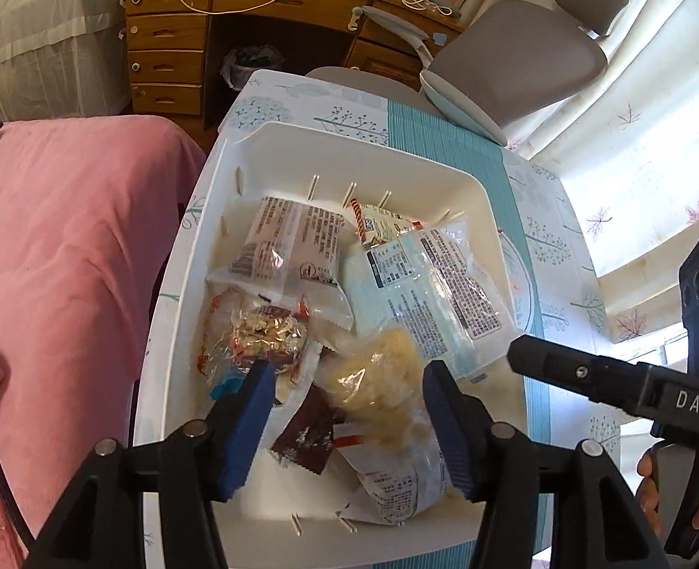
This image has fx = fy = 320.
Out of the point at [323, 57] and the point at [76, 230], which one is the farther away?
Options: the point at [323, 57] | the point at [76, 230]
the point at [323, 57]

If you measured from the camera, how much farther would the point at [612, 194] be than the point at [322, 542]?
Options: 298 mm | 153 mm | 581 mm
298 mm

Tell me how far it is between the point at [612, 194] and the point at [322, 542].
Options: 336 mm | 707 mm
707 mm

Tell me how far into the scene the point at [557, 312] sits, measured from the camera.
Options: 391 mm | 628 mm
391 mm

